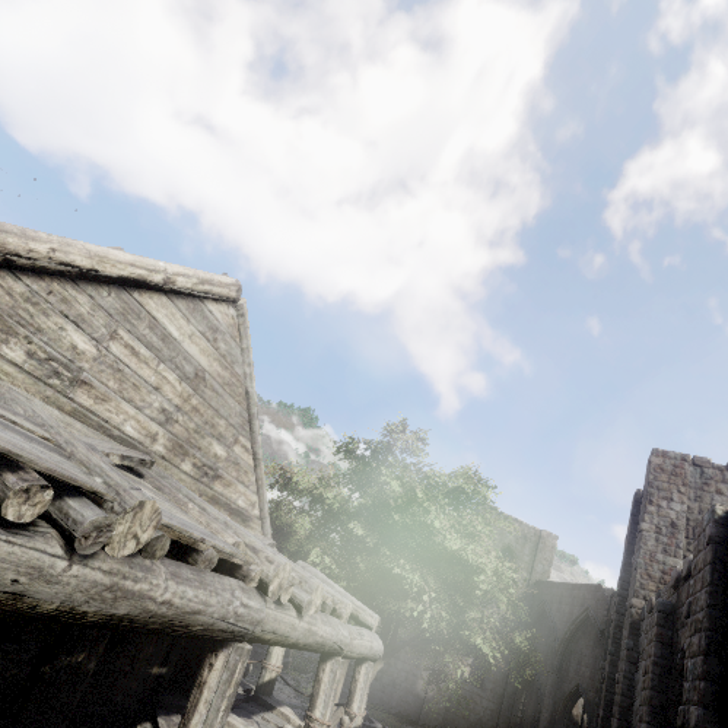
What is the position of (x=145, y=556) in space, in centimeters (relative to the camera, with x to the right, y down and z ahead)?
(-173, 155, 375)

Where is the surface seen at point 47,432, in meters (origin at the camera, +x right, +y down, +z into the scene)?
(-2.62, 0.59, 4.05)

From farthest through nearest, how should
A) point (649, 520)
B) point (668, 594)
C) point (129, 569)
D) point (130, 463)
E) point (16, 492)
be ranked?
1. point (649, 520)
2. point (668, 594)
3. point (130, 463)
4. point (129, 569)
5. point (16, 492)

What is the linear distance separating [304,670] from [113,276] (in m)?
32.2

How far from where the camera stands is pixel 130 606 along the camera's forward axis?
3.47 meters

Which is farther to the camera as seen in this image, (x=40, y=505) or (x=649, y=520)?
(x=649, y=520)

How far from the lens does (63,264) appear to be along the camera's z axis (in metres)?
5.19

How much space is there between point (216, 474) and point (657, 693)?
10.5 meters

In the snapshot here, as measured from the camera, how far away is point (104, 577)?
3266 millimetres

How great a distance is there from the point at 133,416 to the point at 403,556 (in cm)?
1091

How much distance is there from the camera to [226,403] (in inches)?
311

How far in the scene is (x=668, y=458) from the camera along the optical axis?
16.8 m

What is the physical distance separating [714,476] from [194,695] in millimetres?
18750

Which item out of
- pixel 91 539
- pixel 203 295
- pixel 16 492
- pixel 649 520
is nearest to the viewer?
pixel 16 492

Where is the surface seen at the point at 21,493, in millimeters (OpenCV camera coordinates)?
(-1997, 775, 2837)

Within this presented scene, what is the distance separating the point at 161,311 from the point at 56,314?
133 cm

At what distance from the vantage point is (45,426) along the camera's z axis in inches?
162

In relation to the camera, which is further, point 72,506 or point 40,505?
point 72,506

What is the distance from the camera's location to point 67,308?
5.43 m

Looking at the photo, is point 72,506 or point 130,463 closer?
point 72,506

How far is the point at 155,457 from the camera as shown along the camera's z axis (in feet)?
22.3

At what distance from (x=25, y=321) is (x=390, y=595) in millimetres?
14462

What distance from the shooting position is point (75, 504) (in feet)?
10.5
